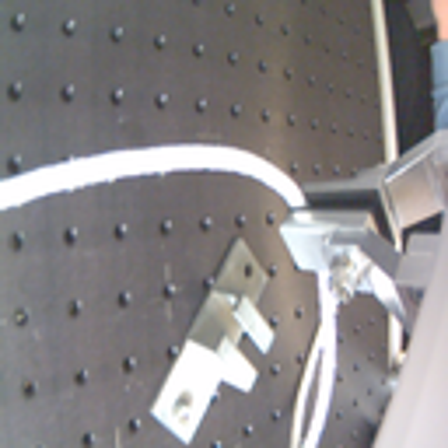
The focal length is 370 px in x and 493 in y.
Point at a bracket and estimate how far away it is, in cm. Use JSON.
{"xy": [218, 341], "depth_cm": 18.5}
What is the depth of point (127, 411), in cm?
17.9
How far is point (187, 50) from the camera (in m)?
0.206
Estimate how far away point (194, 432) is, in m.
0.204
